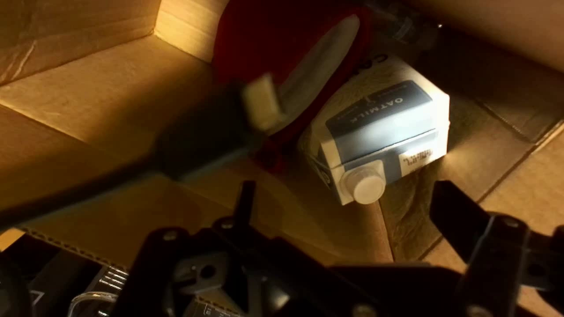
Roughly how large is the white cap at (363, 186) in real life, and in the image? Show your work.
Real size ≈ 2.5 cm
Opposite edges: (353, 197), (377, 172)
Size in the image = √((377 - 353)² + (197 - 172)²) = 35 px
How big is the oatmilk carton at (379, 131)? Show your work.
Real size ≈ 10.6 cm
Opposite edges: (324, 181), (433, 84)
Size in the image = √((433 - 324)² + (181 - 84)²) = 146 px
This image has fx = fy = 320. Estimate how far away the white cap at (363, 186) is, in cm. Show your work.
Distance from the camera = focal length · real size / size in the image = 320 · 2.5 / 35 = 22.9 cm
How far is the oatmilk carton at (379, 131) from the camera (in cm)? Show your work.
Distance from the camera = focal length · real size / size in the image = 320 · 10.6 / 146 = 23.2 cm
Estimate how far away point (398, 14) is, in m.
0.346
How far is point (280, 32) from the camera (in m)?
0.268
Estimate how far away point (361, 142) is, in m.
0.232
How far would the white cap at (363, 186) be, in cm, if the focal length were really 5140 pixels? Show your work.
Distance from the camera = focal length · real size / size in the image = 5140 · 2.5 / 35 = 367.1 cm
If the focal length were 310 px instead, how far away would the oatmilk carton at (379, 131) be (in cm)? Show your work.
Distance from the camera = focal length · real size / size in the image = 310 · 10.6 / 146 = 22.5 cm
